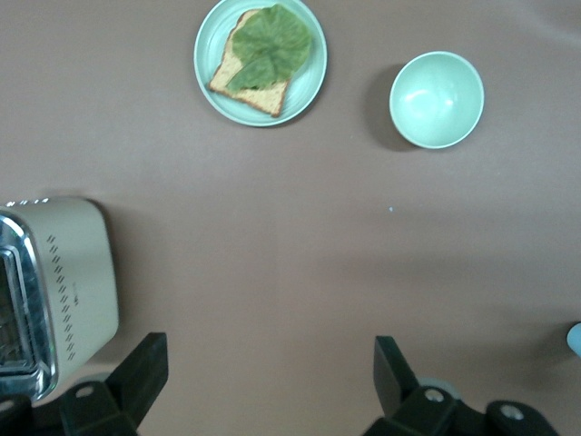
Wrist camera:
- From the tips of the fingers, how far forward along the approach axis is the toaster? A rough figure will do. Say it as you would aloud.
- twenty-seven centimetres
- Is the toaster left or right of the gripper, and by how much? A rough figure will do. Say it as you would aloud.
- left: twenty-nine centimetres
